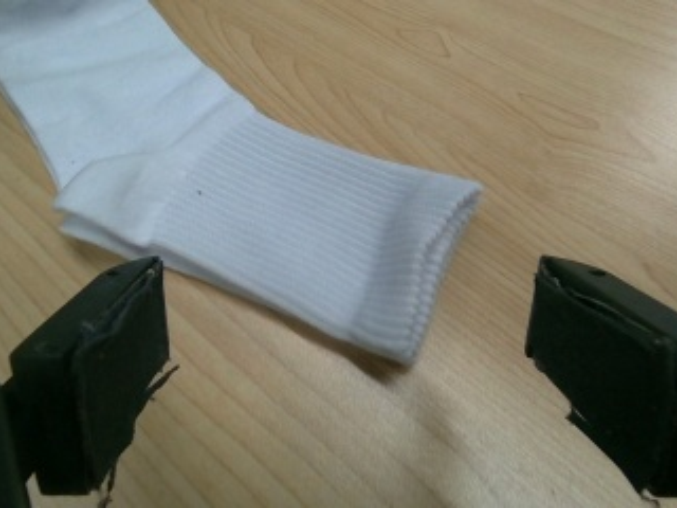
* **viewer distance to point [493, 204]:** 186 millimeters
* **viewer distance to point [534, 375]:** 154 millimeters
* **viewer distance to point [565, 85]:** 217 millimeters
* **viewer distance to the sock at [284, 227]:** 167 millimeters
